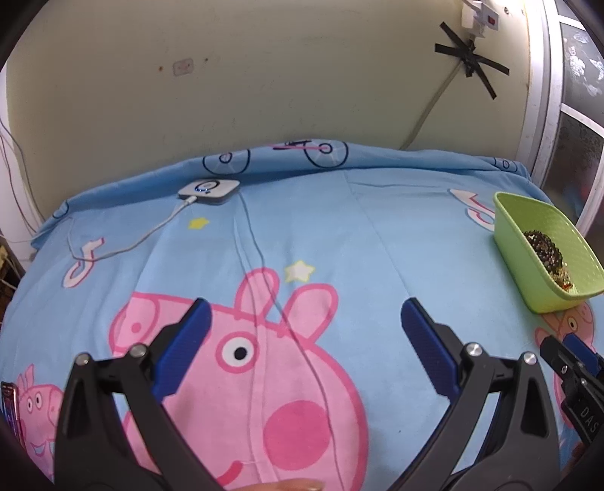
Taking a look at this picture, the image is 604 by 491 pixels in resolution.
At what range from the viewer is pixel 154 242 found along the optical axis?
0.823 ft

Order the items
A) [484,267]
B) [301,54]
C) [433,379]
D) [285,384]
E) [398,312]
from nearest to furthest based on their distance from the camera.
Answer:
[433,379]
[285,384]
[398,312]
[484,267]
[301,54]

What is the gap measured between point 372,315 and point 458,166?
360 mm

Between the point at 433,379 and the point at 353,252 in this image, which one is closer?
the point at 433,379

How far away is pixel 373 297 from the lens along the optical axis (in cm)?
18.6

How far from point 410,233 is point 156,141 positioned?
0.409 m

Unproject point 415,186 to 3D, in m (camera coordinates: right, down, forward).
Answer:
(0.171, -0.083, 0.324)

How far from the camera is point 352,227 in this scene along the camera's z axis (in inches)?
10.17

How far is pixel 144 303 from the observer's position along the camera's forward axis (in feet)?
0.594

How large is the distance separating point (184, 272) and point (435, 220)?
0.301 meters

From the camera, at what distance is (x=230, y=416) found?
0.376ft

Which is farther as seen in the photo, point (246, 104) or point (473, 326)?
point (246, 104)

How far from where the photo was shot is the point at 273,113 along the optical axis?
323mm

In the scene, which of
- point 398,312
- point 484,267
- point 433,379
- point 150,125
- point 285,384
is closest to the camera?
point 433,379

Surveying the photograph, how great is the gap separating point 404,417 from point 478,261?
0.185 m

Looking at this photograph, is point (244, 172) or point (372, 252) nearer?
point (372, 252)

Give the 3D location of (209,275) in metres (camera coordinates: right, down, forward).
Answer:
(-0.092, 0.034, 0.211)

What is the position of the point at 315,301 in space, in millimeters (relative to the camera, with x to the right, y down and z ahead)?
(8, 51, 186)

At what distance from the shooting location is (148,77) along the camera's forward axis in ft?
0.781

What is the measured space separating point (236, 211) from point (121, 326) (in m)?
0.199

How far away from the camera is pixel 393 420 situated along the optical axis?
0.354ft

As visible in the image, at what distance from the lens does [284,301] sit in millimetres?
187

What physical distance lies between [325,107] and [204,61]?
8.14 inches
